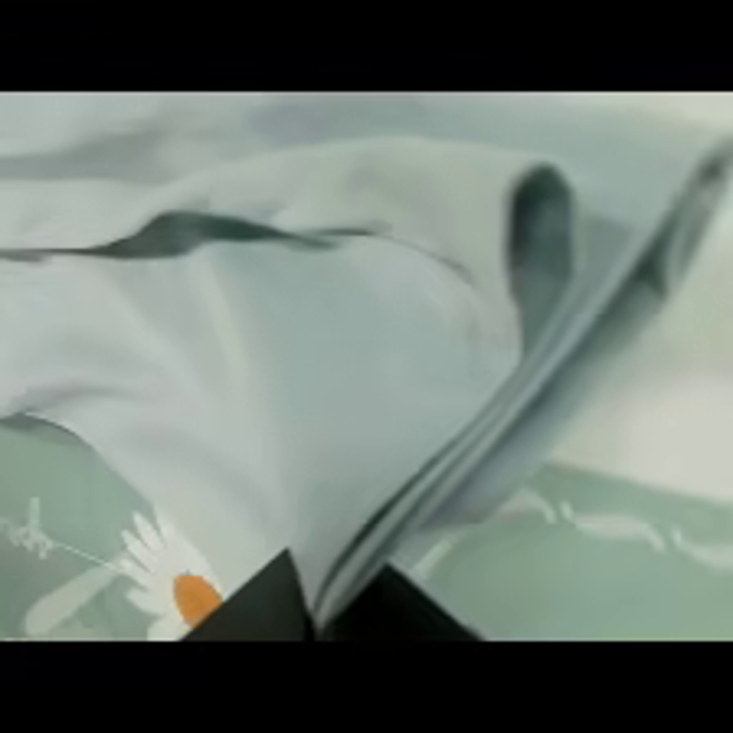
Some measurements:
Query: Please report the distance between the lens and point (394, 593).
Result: 15.2cm
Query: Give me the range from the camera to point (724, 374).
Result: 20.7cm
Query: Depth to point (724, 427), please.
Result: 21.2cm
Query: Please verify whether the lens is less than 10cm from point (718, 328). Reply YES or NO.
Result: NO
